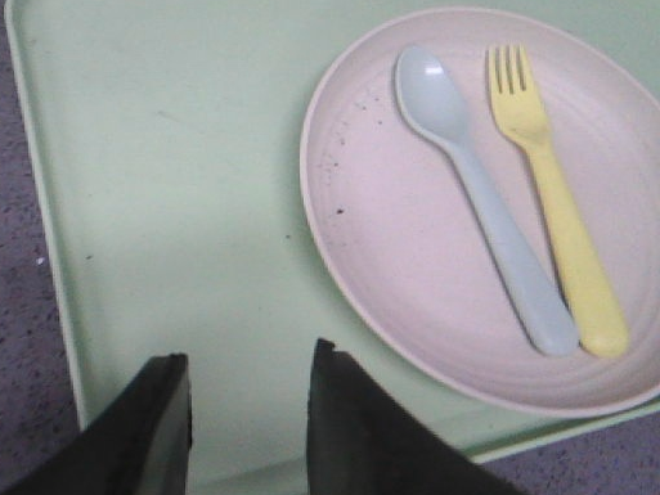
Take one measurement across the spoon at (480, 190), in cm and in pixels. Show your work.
True span ≈ 15.6 cm
Edges: (402, 52), (570, 349)
Span in pixels = √((570 - 402)² + (349 - 52)²) = 341 px
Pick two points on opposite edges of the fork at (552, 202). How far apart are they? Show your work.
True span ≈ 15.9 cm
Edges: (495, 48), (610, 356)
Span in pixels = √((610 - 495)² + (356 - 48)²) = 329 px
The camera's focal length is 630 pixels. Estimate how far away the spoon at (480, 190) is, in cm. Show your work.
Depth = focal length × true span / span in pixels = 630 × 15.6 / 341 = 28.8 cm
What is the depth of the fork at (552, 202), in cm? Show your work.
Depth = focal length × true span / span in pixels = 630 × 15.9 / 329 = 30.4 cm
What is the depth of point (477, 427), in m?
0.260
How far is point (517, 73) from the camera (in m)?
0.322
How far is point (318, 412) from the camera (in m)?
0.110
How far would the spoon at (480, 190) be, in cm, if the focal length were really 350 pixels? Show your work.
Depth = focal length × true span / span in pixels = 350 × 15.6 / 341 = 16.0 cm
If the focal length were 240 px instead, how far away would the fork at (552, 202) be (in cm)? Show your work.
Depth = focal length × true span / span in pixels = 240 × 15.9 / 329 = 11.6 cm
